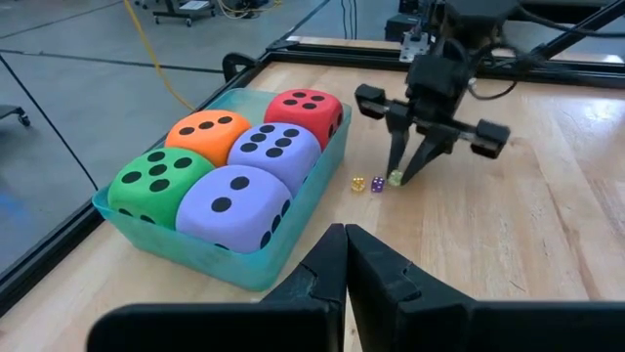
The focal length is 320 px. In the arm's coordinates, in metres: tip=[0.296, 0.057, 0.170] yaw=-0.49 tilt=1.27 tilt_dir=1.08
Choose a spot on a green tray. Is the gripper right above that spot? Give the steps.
Green tray: pixel (234, 269)
Going straight down, the gripper lands: below the image
Error right in the image ~ -0.080 m
Error up in the image ~ 0.088 m
Image right, in the arm's axes = (cos(yaw), sin(yaw)) = (cos(-0.49), sin(-0.49)) = (0.882, -0.471)
Image up, in the arm's axes = (-sin(yaw), cos(yaw)) = (0.471, 0.882)
Move = error right * image right + error up * image up = -0.080 * (0.882, -0.471) + 0.088 * (0.471, 0.882) = (-0.029, 0.115) m
New position = tip + move = (0.296, 0.057) + (-0.029, 0.115) = (0.267, 0.172) m
Distance to move = sqrt((-0.029)**2 + 0.115**2) = 0.119 m
Lined up (within 0.02 m)? 0.119 >= 0.02, so no
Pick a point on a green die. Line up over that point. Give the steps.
Green die: pixel (156, 180)
Going straight down, the gripper lands: below the image
Error right in the image ~ -0.153 m
Error up in the image ~ 0.147 m
Image right, in the arm's axes = (cos(yaw), sin(yaw)) = (cos(-0.49), sin(-0.49)) = (0.882, -0.471)
Image up, in the arm's axes = (-sin(yaw), cos(yaw)) = (0.471, 0.882)
Move = error right * image right + error up * image up = -0.153 * (0.882, -0.471) + 0.147 * (0.471, 0.882) = (-0.066, 0.202) m
New position = tip + move = (0.296, 0.057) + (-0.066, 0.202) = (0.230, 0.259) m
Distance to move = sqrt((-0.066)**2 + 0.202**2) = 0.213 m
Lined up to begin with (within 0.02 m)? 0.213 >= 0.02, so no
